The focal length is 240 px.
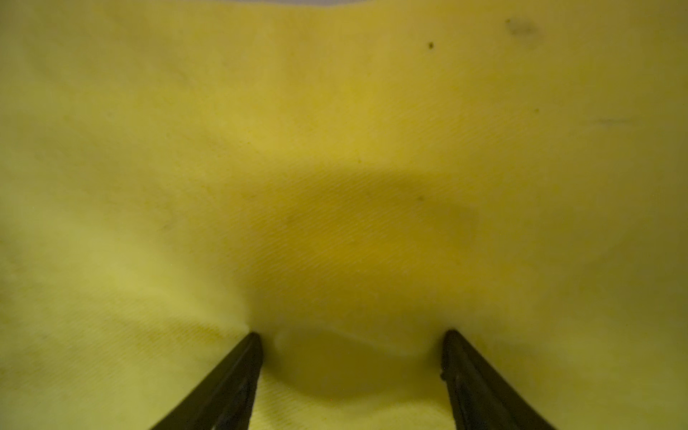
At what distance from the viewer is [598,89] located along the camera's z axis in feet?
0.294

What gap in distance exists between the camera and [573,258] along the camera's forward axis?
3.52 inches

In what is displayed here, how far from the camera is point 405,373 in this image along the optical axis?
0.094 meters

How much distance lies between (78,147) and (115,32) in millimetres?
40

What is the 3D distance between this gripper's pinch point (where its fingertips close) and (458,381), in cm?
3.9

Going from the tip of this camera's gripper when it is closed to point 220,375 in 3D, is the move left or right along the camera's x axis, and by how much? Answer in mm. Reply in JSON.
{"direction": "left", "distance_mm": 37}

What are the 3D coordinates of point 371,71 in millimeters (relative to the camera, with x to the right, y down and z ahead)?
(7, -47, 87)

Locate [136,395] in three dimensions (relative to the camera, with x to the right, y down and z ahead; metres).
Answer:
(-0.083, 0.067, 0.093)

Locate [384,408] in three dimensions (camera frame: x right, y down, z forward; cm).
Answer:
(1.2, 7.3, 9.4)

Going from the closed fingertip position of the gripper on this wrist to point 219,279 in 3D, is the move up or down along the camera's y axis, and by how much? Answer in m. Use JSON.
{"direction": "up", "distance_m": 0.026}

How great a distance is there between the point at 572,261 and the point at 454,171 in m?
0.054

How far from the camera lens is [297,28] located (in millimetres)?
83

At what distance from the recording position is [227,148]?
0.088 m

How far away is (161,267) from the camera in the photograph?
0.088 m

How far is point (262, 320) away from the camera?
9.1 centimetres

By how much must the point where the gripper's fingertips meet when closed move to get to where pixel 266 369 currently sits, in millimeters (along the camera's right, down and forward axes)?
(-33, 9, 2)

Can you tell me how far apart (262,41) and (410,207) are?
75 mm

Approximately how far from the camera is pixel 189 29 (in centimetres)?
8.1

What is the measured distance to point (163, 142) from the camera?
0.283 ft

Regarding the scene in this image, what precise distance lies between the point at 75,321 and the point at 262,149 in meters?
0.092

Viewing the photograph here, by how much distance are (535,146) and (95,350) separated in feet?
0.594
